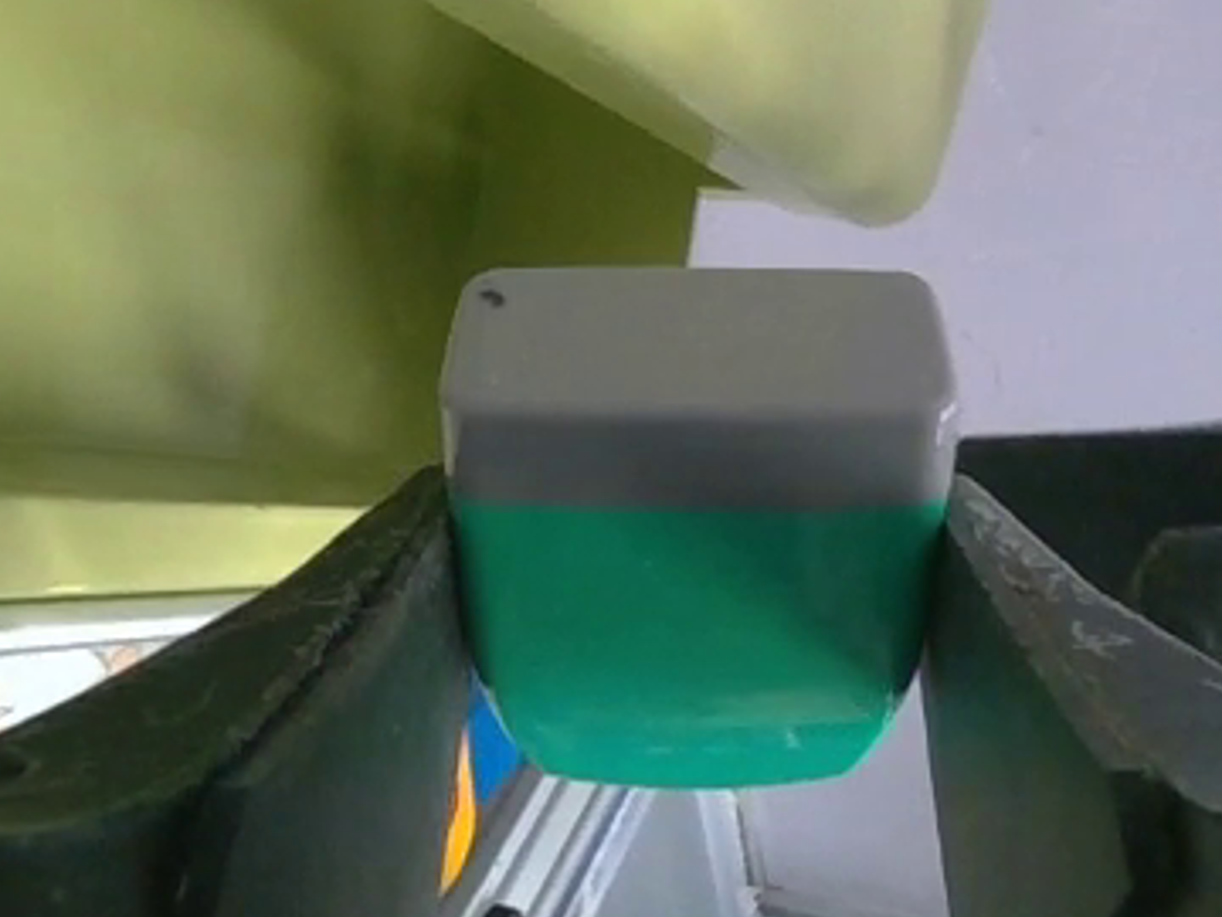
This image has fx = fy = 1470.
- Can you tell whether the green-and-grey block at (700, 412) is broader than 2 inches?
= no
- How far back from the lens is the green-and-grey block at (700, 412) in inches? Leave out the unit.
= 4.7
